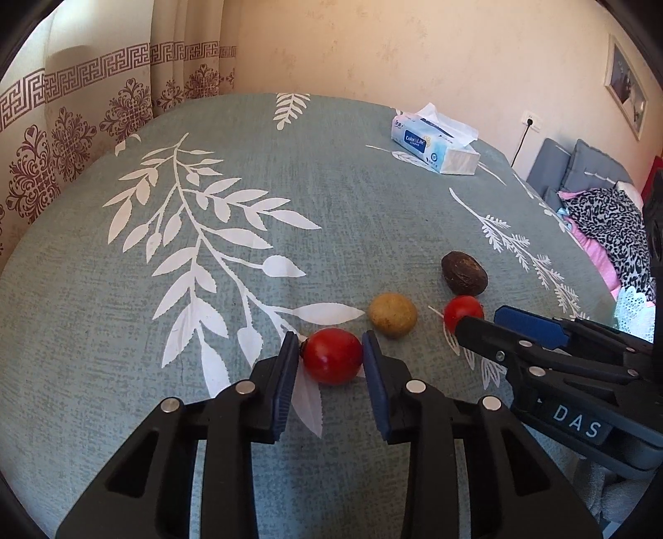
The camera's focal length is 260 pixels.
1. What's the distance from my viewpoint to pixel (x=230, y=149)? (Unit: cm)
Approximately 26.8 cm
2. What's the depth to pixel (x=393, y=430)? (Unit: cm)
Approximately 6.2 cm
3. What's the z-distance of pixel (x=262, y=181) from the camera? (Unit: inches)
Approximately 9.1 in
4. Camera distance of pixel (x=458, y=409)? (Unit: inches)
Approximately 2.7 in
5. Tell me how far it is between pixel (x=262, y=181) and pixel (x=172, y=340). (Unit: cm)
Approximately 16.9 cm
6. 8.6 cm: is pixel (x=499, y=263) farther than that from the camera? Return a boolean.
True
